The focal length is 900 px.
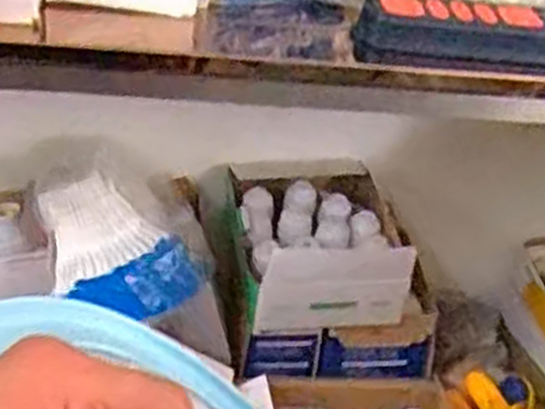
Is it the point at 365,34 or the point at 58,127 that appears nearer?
the point at 365,34

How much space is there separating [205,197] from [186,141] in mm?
74

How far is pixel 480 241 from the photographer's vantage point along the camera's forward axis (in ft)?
4.05

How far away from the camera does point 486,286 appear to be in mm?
1238

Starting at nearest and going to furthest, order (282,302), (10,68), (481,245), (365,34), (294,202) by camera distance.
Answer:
(10,68) < (365,34) < (282,302) < (294,202) < (481,245)

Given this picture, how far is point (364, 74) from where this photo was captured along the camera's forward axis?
712mm

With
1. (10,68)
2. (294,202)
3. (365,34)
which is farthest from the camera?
(294,202)

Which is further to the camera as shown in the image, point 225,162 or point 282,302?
point 225,162

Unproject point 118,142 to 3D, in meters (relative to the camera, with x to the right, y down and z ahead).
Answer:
(-0.174, -0.070, 1.002)

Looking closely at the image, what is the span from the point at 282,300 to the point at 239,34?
1.011ft

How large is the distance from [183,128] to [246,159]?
0.09 metres

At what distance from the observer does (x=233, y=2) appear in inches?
29.23

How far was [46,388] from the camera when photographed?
0.953ft

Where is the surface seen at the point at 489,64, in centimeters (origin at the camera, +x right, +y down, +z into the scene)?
(17.8, -11.5, 75.2)

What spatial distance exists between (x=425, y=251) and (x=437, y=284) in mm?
49

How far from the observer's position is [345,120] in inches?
40.39

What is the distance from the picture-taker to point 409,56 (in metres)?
0.75

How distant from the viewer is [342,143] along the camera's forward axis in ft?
3.44

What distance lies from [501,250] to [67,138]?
0.60 metres

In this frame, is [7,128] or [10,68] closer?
[10,68]

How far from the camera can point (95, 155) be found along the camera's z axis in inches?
39.58

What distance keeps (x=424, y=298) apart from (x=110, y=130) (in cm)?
39.1

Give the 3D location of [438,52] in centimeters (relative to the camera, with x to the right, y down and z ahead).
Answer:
(13.6, -12.5, 74.7)
